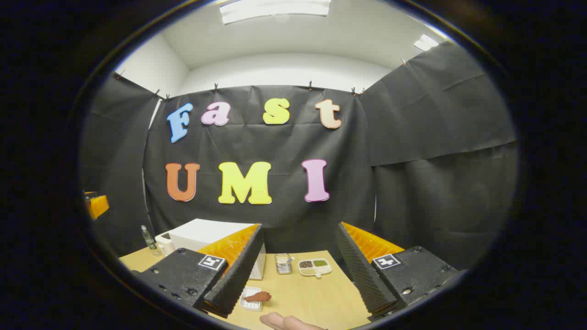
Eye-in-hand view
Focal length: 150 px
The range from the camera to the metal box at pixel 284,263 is 0.64 m.
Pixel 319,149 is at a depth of 1.00 m.
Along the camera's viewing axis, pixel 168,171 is 0.78 m out.
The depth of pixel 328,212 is 0.96 m.
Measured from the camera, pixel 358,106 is 1.04 m away.
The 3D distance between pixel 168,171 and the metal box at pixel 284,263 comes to 1.04 m.
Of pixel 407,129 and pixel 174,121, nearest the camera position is pixel 407,129.
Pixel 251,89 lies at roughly 1.03 m from the camera.
